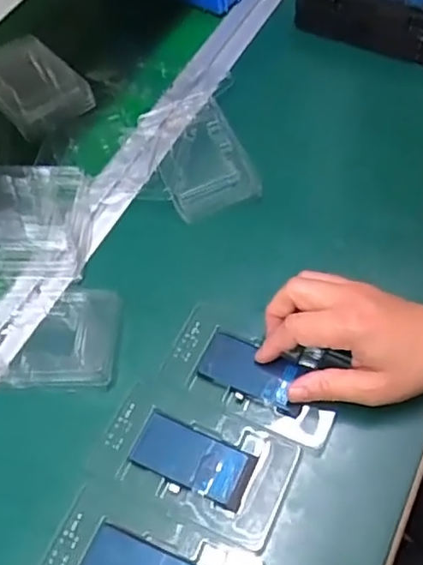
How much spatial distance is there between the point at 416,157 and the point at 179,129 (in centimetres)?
22.3

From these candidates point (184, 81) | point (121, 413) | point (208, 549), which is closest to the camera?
point (208, 549)

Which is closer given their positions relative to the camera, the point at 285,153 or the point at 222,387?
the point at 222,387

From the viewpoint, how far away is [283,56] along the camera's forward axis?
2.037ft

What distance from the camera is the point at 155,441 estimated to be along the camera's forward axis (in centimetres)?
40.8

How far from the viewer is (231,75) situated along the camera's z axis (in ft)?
1.92

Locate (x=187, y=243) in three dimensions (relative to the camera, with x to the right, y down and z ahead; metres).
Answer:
(-0.019, -0.032, 0.499)

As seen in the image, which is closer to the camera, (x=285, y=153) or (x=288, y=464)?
(x=288, y=464)

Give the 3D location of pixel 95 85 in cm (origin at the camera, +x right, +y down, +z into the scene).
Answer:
(-11.1, -19.0, 59.7)

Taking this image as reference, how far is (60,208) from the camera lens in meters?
0.52

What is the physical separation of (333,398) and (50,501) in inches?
7.61

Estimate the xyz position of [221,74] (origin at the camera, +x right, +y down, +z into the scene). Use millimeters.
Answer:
(10, -206, 600)

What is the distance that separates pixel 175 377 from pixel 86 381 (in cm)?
6.1

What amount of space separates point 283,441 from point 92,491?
0.13m

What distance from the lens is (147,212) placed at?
20.06 inches

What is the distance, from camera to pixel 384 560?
36.6 cm

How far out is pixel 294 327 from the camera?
1.303ft

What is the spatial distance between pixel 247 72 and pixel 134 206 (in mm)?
182

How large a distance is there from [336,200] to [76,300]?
237mm

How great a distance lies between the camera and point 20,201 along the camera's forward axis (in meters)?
0.51

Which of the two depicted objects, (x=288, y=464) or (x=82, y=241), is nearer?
(x=288, y=464)

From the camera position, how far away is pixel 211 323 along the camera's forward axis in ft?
1.48

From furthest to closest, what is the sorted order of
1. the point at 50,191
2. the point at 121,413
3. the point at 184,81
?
1. the point at 184,81
2. the point at 50,191
3. the point at 121,413
